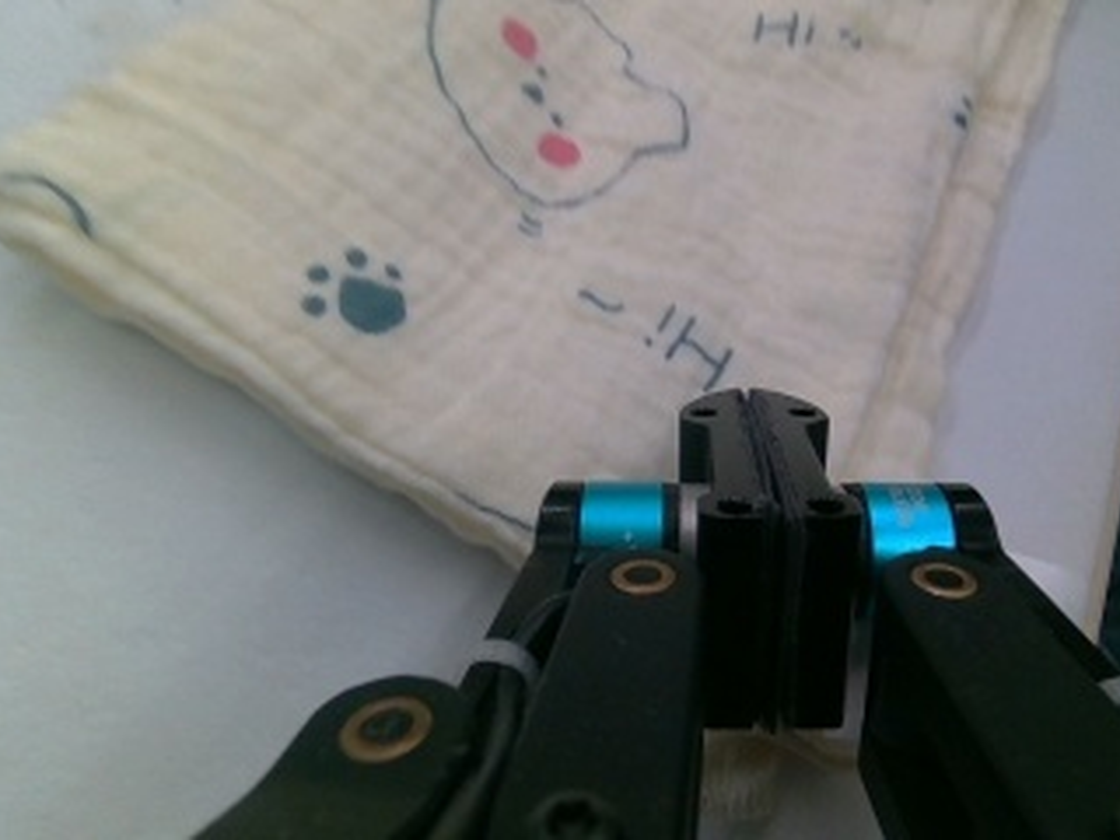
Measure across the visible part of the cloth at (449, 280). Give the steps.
Actual span ≈ 15.3 cm
Edge pixels: (64, 280), (971, 280)
Apparent span = 971 - 64 = 907 px
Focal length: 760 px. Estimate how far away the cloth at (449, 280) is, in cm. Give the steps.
Depth = focal length · actual span / apparent span = 760 · 15.3 / 907 = 12.8 cm
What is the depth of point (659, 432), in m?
0.106
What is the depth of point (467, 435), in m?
0.099
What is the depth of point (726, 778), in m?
0.084
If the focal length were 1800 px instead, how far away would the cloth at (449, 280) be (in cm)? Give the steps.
Depth = focal length · actual span / apparent span = 1800 · 15.3 / 907 = 30.4 cm
